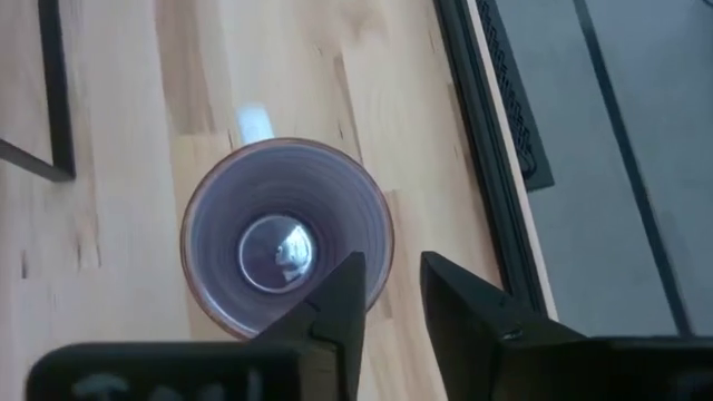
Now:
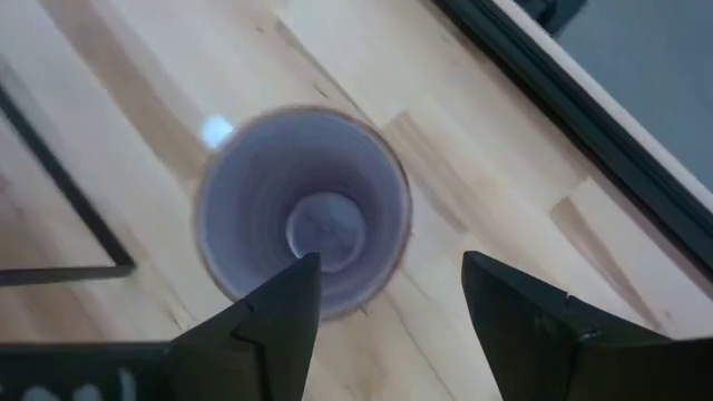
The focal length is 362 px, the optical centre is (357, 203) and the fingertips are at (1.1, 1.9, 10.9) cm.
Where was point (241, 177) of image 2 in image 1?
[252, 173]
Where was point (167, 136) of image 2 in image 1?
[186, 84]
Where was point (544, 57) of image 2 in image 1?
[516, 205]
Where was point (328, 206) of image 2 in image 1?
[289, 231]
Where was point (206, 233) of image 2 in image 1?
[199, 206]
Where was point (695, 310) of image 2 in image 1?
out of view
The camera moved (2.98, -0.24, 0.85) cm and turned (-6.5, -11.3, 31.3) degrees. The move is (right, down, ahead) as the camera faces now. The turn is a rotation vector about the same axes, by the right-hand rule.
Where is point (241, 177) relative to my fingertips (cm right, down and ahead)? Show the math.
Match in image 1: (252, 173)
Lens distortion: small
Without the rotation = (252, 173) rotated by (6.5, 11.3, -31.3) degrees = (311, 174)
Parallax in x = 311 - 241 = 70 px
Pixels from centre = 311 - 357 = -46 px
Depth = (focal length * move right - pixels from centre * move ahead) / parallax = (362 * 2.98 - (-46) * 0.85) / 70 = (1078.76 - (-39.1)) / 70 = 1117.86 / 70 = 16.0 cm
Right of the camera = (x - centre x) * depth / focal length = (241 - 357) * 16.0 / 362 = -5.1 cm
Down from the camera = (y - centre y) * depth / focal length = (177 - 203) * 16.0 / 362 = -1.1 cm
From the fingertips = (right, down, depth) - fingertips = (-5.1, -1.1, 16.0) - (1.1, 1.9, 10.9) = (-6.2, -3.0, 5.1) cm
Between the fingers? no
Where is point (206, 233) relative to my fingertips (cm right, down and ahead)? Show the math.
Match in image 1: (199, 206)
Lens distortion: small
Without the rotation = (199, 206) rotated by (6.5, 11.3, -31.3) degrees = (288, 226)
Parallax in x = 288 - 206 = 82 px
Pixels from centre = 288 - 357 = -69 px
Depth = (focal length * move right - pixels from centre * move ahead) / parallax = (362 * 2.98 - (-69) * 0.85) / 82 = (1078.76 - (-58.65)) / 82 = 1137.41 / 82 = 13.9 cm
Right of the camera = (x - centre x) * depth / focal length = (206 - 357) * 13.9 / 362 = -5.8 cm
Down from the camera = (y - centre y) * depth / focal length = (233 - 203) * 13.9 / 362 = 1.2 cm
From the fingertips = (right, down, depth) - fingertips = (-5.8, 1.2, 13.9) - (1.1, 1.9, 10.9) = (-6.9, -0.7, 3.0) cm
Between the fingers? no
